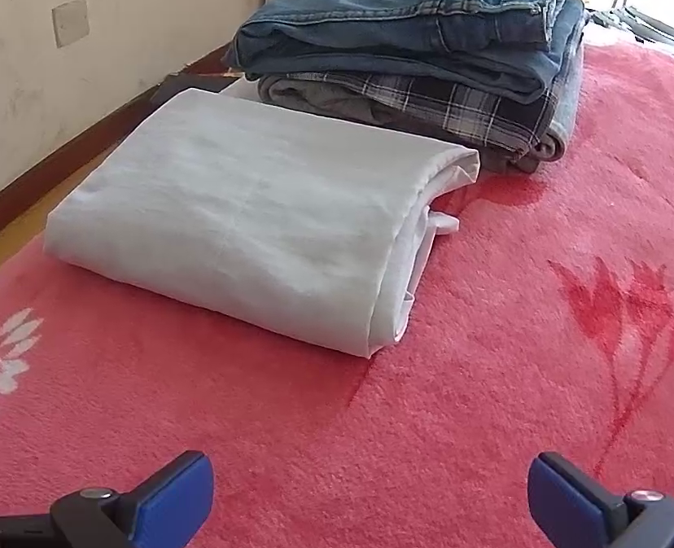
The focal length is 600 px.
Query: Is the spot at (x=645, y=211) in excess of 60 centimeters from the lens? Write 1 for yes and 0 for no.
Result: 0
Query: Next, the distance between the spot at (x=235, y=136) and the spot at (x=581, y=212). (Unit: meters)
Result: About 0.253 meters
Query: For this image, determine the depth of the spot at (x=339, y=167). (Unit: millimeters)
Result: About 358 millimeters
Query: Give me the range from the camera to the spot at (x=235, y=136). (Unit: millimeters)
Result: About 384 millimeters
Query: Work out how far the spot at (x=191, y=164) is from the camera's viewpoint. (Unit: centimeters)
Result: About 36.3 centimeters
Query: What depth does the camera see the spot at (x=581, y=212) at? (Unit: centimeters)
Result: About 42.7 centimeters
